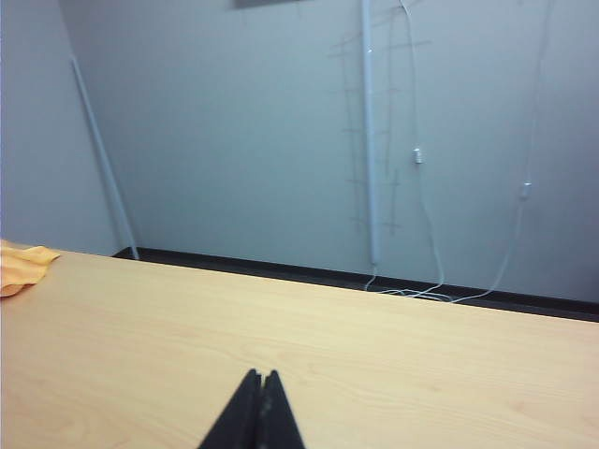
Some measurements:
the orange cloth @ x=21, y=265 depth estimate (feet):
3.0
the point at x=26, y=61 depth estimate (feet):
6.8
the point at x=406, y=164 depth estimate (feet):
6.4
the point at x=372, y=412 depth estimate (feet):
1.7
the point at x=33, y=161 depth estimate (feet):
7.2
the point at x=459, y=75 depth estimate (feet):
5.6
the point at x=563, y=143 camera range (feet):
5.5
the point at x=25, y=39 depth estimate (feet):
6.8
